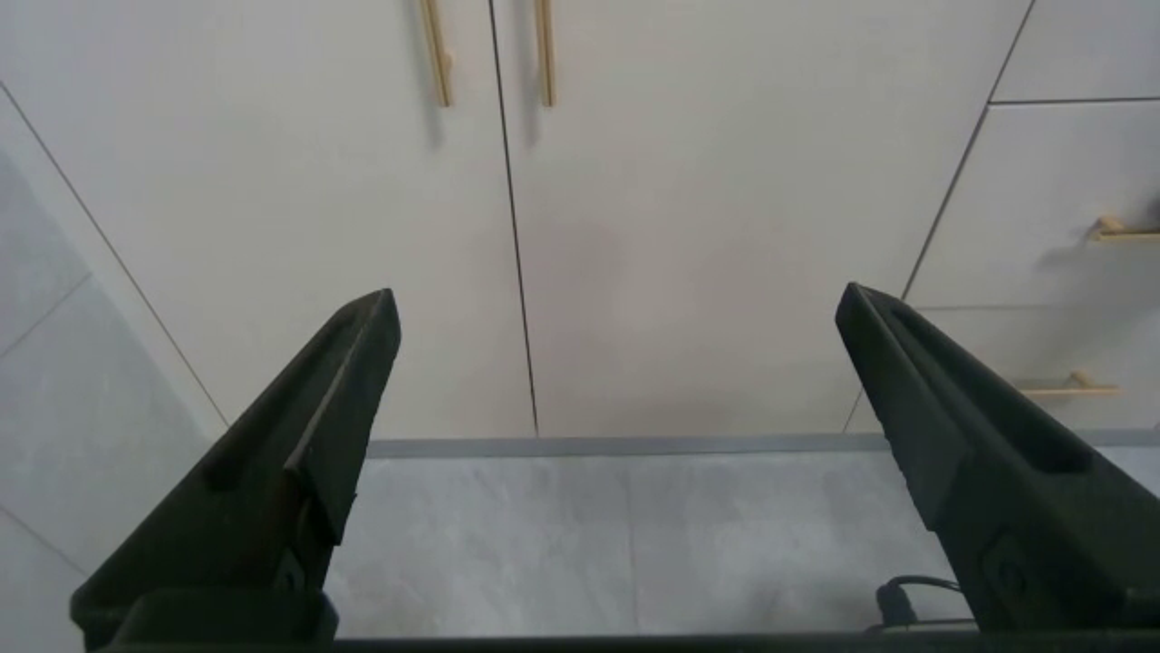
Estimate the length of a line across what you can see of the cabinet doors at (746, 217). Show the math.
True size ≈ 39.6 cm
Edges: (519, 217), (932, 217)
Apparent size = 932 - 519 = 413 px
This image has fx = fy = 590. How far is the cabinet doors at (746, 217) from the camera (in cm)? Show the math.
Depth = focal length × true size / apparent size = 590 × 39.6 / 413 = 56.6 cm
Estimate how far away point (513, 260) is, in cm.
59.1
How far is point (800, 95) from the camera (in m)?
0.486
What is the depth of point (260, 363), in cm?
68.5
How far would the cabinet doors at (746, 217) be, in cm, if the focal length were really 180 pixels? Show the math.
Depth = focal length × true size / apparent size = 180 × 39.6 / 413 = 17.3 cm
